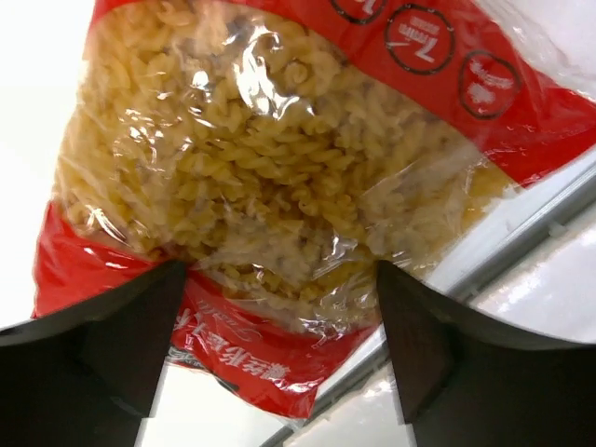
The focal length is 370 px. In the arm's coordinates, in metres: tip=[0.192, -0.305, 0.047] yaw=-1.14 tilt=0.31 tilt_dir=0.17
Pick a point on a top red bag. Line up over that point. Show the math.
Top red bag: pixel (280, 144)
Spot straight below the gripper: (277, 268)
Error right in the image ≈ 0.002 m
Error up in the image ≈ 0.056 m
Image right, in the arm's axes = (cos(yaw), sin(yaw)) = (cos(-1.14), sin(-1.14)) = (0.418, -0.909)
Image up, in the arm's axes = (-sin(yaw), cos(yaw)) = (0.909, 0.418)
Move = error right · image right + error up · image up = 0.002 · (0.418, -0.909) + 0.056 · (0.909, 0.418) = (0.052, 0.022) m
Goal = tip + move = (0.192, -0.305) + (0.052, 0.022) = (0.244, -0.283) m
Length of the move = √(0.052² + 0.022²) = 0.056 m
Lined up to begin with (within 0.02 m)? 0.056 ≥ 0.02, so no
